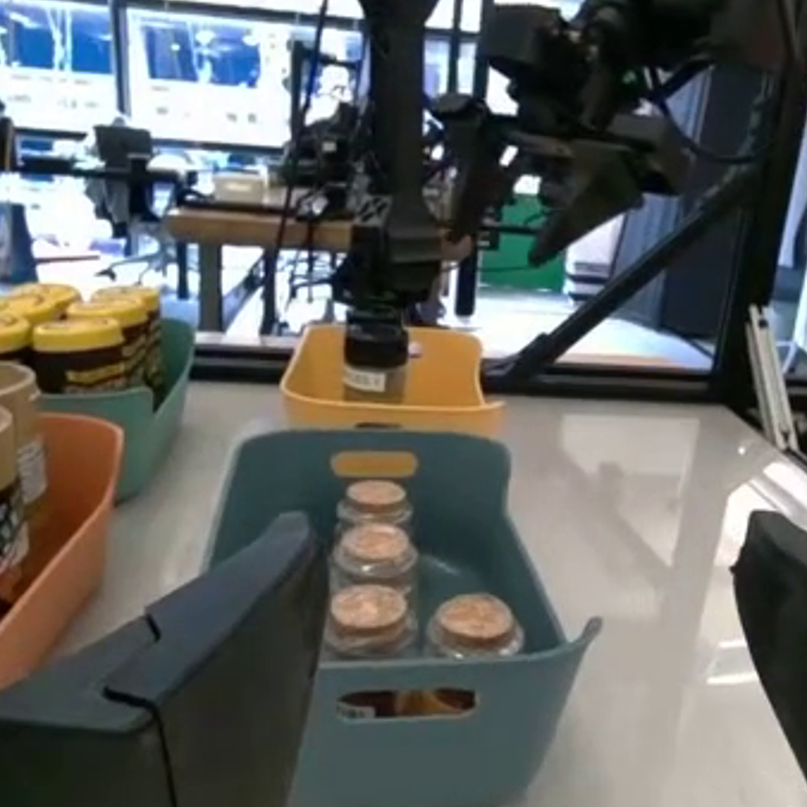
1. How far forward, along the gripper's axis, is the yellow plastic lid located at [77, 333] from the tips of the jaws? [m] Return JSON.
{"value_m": 0.349}
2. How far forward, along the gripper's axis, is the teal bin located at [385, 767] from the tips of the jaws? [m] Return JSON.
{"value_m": 0.116}
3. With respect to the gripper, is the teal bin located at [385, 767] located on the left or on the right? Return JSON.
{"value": "left"}
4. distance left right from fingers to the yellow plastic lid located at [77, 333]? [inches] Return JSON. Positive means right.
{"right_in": -9.3}
